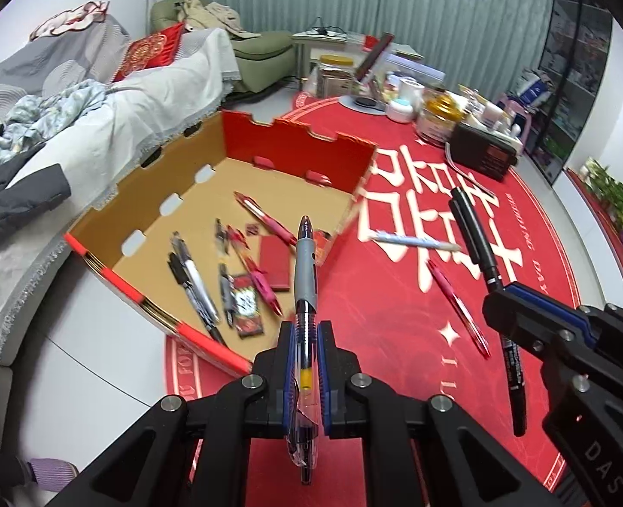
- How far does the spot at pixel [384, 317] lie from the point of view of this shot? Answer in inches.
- approximately 10.2 in
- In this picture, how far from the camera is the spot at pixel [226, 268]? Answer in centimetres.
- approximately 27.1 cm
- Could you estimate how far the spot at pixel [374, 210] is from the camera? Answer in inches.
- approximately 14.1 in
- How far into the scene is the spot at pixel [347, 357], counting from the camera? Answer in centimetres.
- approximately 9.3 cm
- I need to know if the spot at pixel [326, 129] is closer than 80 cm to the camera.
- yes
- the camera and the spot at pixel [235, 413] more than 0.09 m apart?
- no
